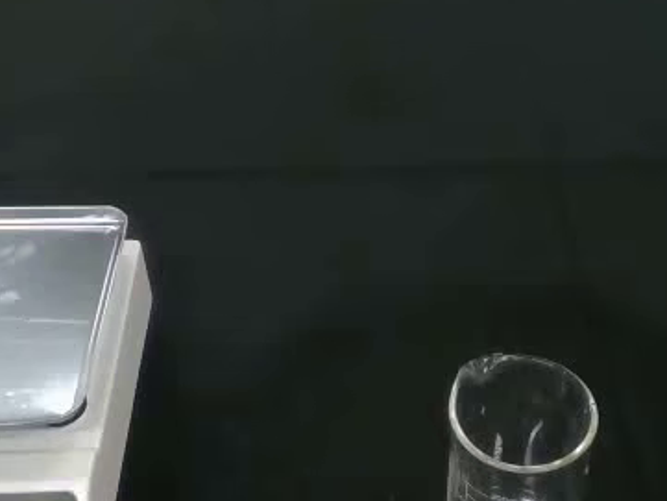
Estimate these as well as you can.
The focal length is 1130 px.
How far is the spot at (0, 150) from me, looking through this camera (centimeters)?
It's roughly 82 cm from the lens.

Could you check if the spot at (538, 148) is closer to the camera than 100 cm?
yes

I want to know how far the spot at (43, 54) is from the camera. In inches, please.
Somewhere near 36 in.

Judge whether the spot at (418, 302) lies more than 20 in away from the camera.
yes

